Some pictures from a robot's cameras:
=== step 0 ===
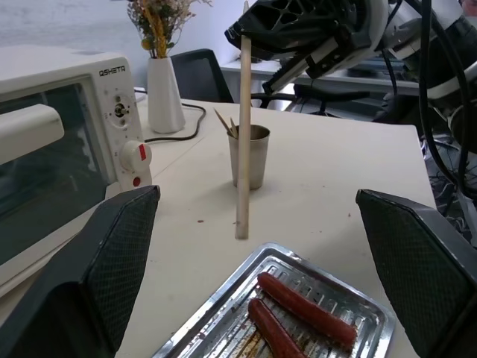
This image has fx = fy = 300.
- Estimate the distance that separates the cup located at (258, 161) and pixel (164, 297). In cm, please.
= 22.2
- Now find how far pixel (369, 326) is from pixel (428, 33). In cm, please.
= 24.1
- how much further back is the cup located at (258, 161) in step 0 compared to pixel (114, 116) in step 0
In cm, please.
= 9.9
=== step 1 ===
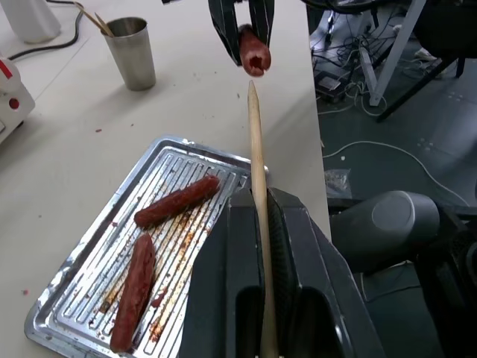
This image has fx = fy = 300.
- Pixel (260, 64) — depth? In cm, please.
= 18.6
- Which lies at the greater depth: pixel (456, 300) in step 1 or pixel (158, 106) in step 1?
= pixel (158, 106) in step 1
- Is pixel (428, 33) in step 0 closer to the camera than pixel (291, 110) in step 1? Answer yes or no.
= Yes.
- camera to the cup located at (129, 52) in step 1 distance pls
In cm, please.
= 38.8
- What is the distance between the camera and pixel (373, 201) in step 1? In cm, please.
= 44.0
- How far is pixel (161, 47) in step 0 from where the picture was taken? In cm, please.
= 57.7
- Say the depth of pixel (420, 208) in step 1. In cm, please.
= 39.3
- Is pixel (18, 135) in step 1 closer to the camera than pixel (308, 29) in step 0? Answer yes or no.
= No.
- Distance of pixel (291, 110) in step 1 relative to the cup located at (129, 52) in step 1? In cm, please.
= 23.2
